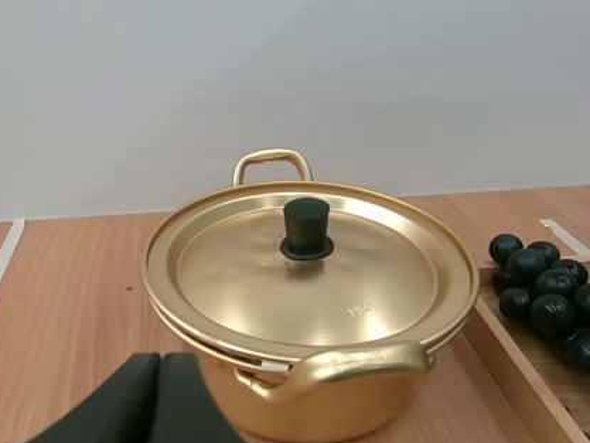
(1) Looking at the gripper camera image, is the lid knob narrower than 1.7 inches? Yes or no?
Solution: Yes.
(2) Relative to the photo, should the pot handle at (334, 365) be pushed down or up so it arrives at the lid knob?
Solution: Up.
